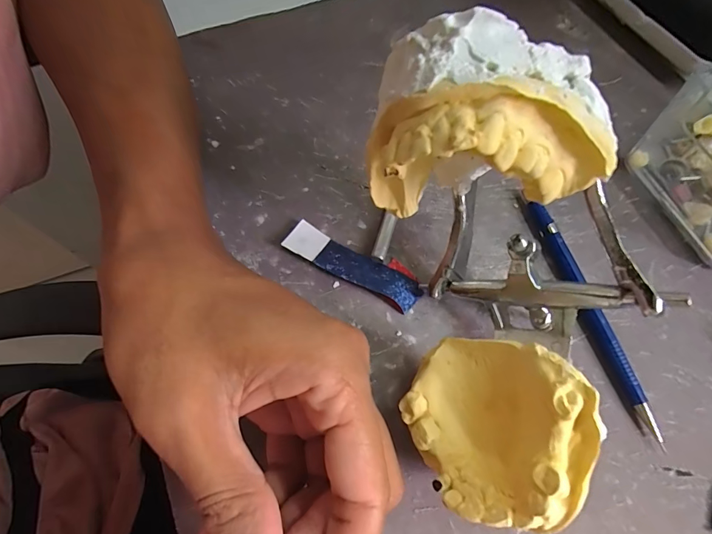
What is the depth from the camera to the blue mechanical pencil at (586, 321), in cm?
18.9
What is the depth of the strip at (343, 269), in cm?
19.3
